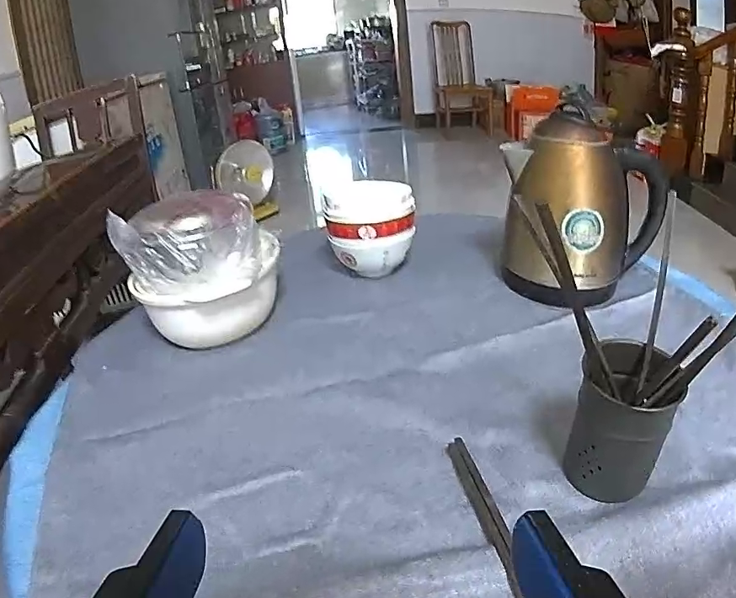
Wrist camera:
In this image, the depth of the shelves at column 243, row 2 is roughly 396.0 centimetres.
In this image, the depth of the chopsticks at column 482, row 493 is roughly 36.1 centimetres.
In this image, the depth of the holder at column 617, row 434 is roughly 31.3 centimetres.
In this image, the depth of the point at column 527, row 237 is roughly 59.0 centimetres.
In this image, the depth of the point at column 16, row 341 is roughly 50.1 centimetres.
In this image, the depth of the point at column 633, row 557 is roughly 29.7 centimetres.
